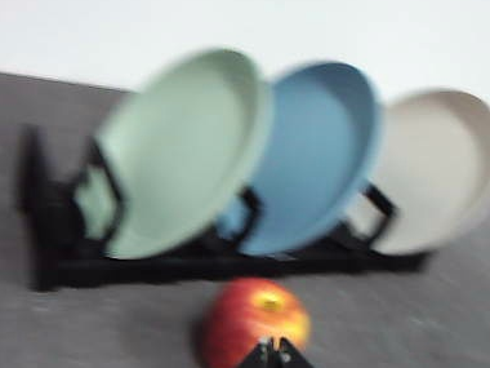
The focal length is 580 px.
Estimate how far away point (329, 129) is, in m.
0.542
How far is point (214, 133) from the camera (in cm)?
48.6
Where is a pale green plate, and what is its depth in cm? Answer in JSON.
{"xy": [182, 142], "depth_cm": 50.2}
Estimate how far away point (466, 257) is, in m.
0.714
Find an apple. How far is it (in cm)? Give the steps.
Position in the image: (254, 309)
Opposite edges: (200, 340), (299, 302)
Size in pixels = √((299 − 200)² + (340 − 302)²) = 106 px
True size ≈ 7.7 cm
Depth = focal length × true size ÷ size in pixels = 580 × 7.7 ÷ 106 = 42.1 cm
